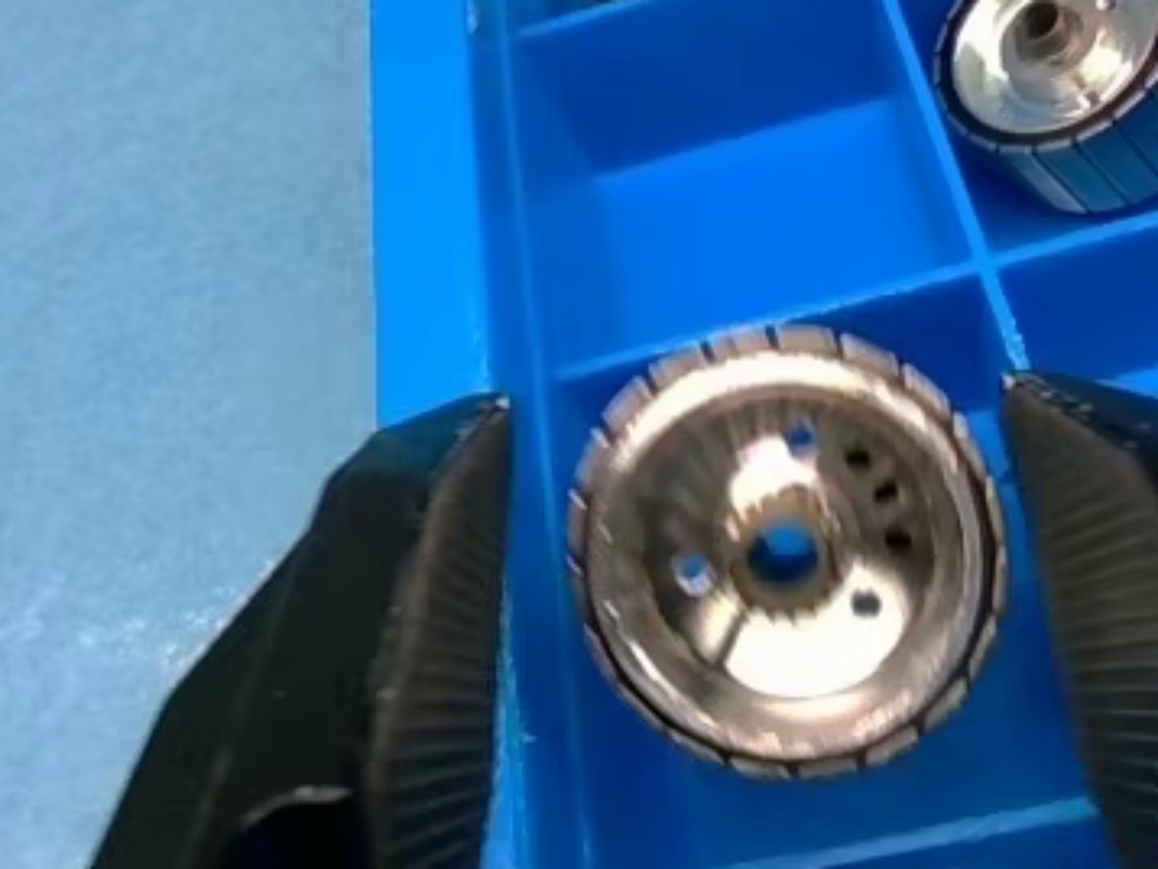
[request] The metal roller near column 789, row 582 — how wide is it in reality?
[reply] 4.3 centimetres.
